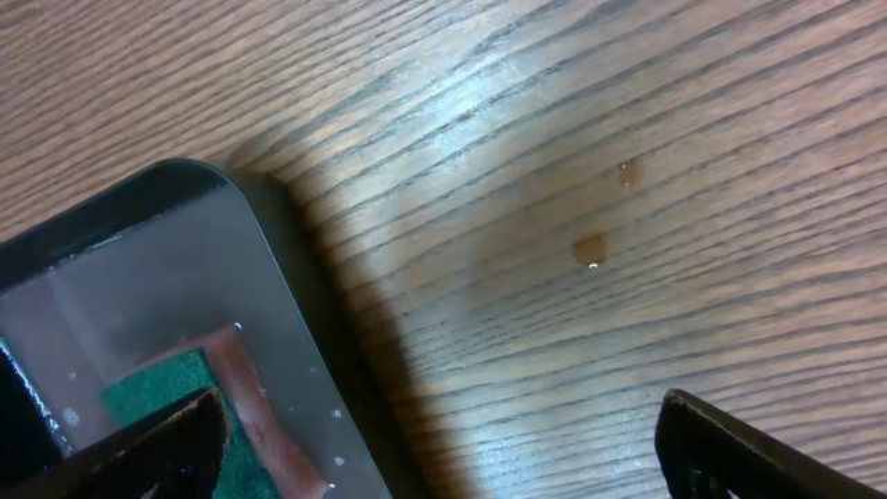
(1) Check the distance from my fingertips to the green sponge seen at (164, 381). Round it.
Solution: 0.17m
